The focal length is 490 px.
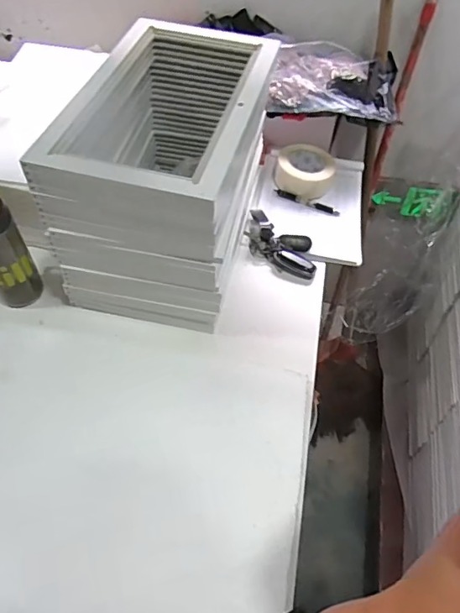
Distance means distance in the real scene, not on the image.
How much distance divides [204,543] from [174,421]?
184 mm

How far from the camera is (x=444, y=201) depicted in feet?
4.42

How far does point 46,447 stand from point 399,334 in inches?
48.39

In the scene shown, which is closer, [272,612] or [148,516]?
[272,612]

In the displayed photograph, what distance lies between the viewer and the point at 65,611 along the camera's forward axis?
1.935 feet

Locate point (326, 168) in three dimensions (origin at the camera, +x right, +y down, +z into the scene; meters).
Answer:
(0.210, -0.302, 1.067)

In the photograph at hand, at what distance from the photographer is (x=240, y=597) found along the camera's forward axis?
0.60 meters

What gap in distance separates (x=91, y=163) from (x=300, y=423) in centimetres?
47.1

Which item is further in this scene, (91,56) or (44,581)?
(91,56)

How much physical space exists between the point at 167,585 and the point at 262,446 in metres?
0.22

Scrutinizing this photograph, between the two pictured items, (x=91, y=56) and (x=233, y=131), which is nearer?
(x=233, y=131)

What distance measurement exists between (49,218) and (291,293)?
0.45 meters

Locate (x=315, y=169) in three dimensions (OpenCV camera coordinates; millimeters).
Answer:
(191, -308, 1095)

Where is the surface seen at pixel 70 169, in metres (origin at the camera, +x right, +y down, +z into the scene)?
(-0.202, -0.175, 0.620)

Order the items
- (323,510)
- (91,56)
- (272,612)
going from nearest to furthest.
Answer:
(272,612) < (91,56) < (323,510)

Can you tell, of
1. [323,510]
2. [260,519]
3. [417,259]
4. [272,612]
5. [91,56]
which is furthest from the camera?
[323,510]

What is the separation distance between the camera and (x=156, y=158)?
41.96 inches

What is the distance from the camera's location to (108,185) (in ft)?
2.06

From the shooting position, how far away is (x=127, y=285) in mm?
781

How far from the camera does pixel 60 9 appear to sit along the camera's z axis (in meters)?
1.28

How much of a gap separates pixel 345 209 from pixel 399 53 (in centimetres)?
45.3

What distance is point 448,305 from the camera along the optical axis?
130.1cm

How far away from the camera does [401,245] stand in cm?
129.9
